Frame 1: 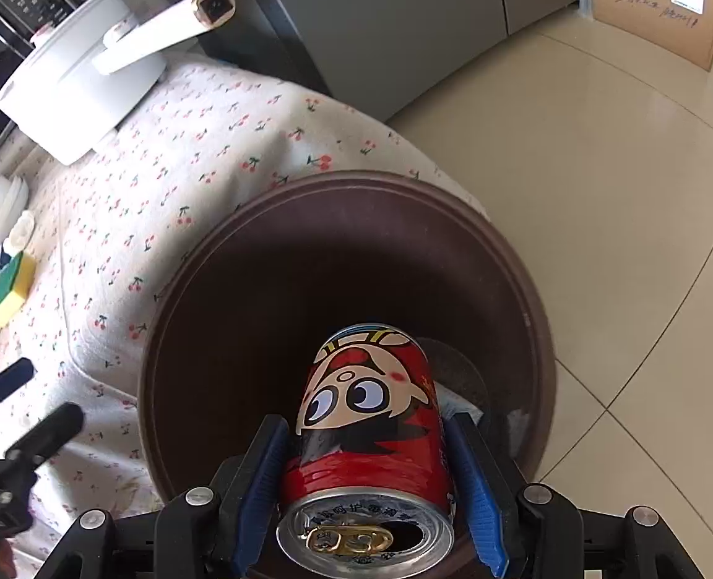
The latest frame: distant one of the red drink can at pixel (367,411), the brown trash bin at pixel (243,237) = the brown trash bin
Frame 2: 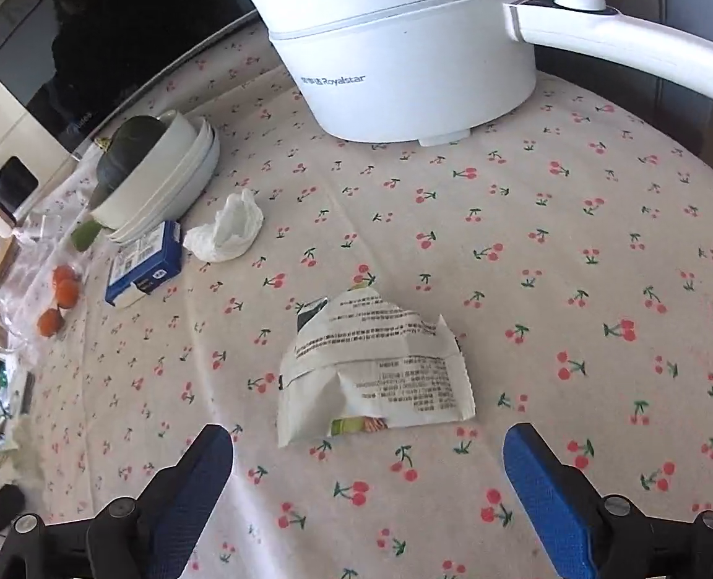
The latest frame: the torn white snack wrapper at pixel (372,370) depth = 6.9 inches
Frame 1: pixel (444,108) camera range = 24.4 inches
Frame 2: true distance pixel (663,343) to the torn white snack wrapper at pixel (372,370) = 5.8 inches
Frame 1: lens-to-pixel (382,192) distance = 9.2 inches
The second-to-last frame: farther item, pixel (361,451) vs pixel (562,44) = pixel (562,44)
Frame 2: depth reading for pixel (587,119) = 9.8 inches
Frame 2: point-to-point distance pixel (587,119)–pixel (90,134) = 20.7 inches
